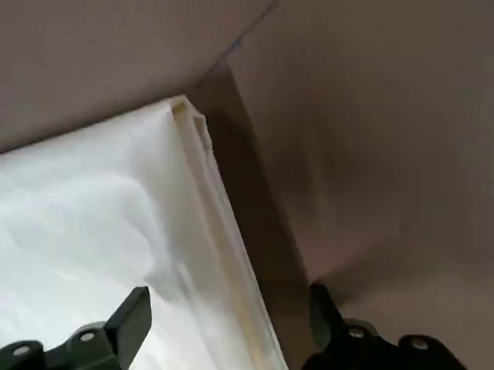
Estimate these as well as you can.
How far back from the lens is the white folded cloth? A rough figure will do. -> 138 millimetres
